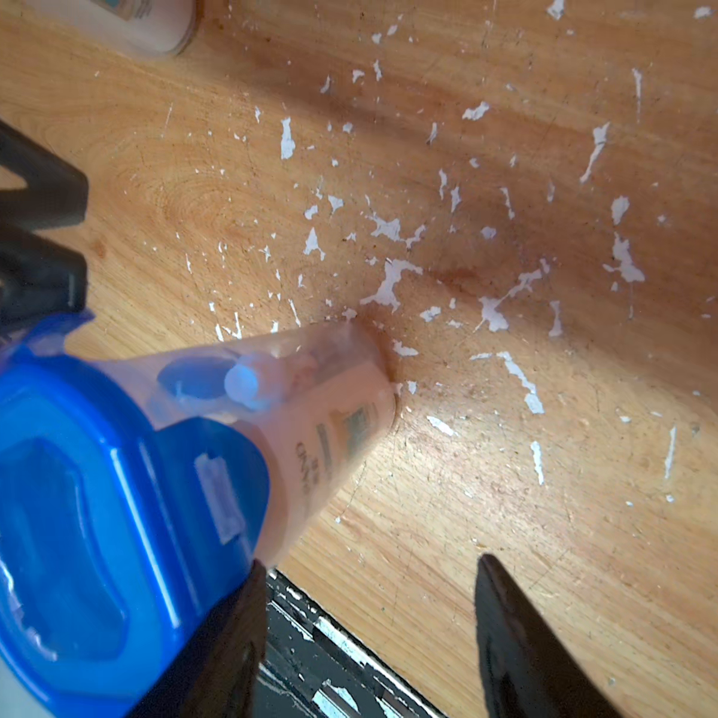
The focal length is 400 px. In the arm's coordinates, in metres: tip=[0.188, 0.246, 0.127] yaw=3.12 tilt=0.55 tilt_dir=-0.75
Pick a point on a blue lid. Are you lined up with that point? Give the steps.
Blue lid: pixel (103, 517)
Spot straight below the gripper: (471, 436)
Gap right in the picture: about -0.041 m
Gap up in the picture: about 0.022 m (measured parallel to the ground, though from here the point appears below the landing spot)
Picture right, in the arm's axes = (cos(yaw), sin(yaw)) = (cos(3.12), sin(3.12)) = (-1.000, 0.022)
Picture up, in the arm's axes = (-sin(yaw), cos(yaw)) = (-0.022, -1.000)
Move = gap right * picture right + gap up * picture up = -0.041 * (-1.000, 0.022) + 0.022 * (-0.022, -1.000) = (0.041, -0.023) m
Goal = tip + move = (0.188, 0.246) + (0.041, -0.023) = (0.229, 0.223) m
Distance to move = sqrt(0.041^2 + (-0.023)^2) = 0.047 m
Lined up (within 0.02 m)? 0.047 >= 0.02, so no
